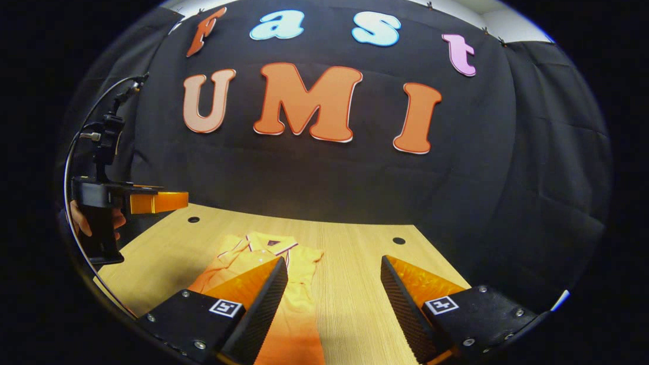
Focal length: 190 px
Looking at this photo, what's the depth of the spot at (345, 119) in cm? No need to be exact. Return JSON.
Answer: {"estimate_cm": 59}
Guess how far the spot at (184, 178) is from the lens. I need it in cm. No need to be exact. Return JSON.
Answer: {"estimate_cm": 68}
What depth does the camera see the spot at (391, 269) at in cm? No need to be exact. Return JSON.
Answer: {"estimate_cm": 12}
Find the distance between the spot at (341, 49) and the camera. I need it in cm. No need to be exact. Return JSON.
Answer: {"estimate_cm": 49}
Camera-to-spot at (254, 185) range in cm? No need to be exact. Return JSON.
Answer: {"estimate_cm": 71}
